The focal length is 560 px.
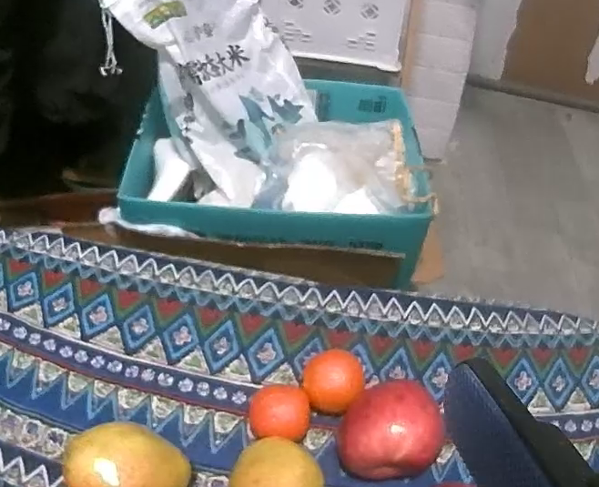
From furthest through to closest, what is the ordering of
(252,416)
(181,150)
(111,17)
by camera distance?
(181,150) > (111,17) > (252,416)

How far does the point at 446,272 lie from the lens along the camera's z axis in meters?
1.07

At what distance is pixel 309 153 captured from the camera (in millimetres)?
639

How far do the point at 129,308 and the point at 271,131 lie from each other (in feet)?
0.99

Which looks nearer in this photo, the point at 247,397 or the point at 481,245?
the point at 247,397

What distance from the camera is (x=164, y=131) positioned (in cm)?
73.4

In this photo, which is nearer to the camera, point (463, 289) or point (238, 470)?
point (238, 470)

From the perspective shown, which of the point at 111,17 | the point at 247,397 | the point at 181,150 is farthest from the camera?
the point at 181,150

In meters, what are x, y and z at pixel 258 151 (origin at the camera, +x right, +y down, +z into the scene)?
(-0.048, -0.107, 0.651)

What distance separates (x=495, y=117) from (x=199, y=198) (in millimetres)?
1098

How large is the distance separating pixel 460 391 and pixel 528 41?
167.9cm

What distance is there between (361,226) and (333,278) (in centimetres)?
8.3

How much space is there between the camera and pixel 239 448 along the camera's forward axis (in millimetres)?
395

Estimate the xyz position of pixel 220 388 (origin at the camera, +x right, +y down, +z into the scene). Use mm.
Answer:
(-59, 114, 428)

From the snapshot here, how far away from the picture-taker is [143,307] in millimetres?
461

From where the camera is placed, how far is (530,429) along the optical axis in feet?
0.29

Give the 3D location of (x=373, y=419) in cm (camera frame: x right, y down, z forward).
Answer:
(5.1, 11.4, 35.4)

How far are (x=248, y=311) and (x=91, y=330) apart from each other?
0.432ft

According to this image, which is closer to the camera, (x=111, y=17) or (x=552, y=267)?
(x=111, y=17)

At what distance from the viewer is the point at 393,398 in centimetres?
36.3

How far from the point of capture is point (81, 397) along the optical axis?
40.0 centimetres

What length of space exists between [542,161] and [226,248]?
1.07 meters

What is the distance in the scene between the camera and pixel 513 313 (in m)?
0.47
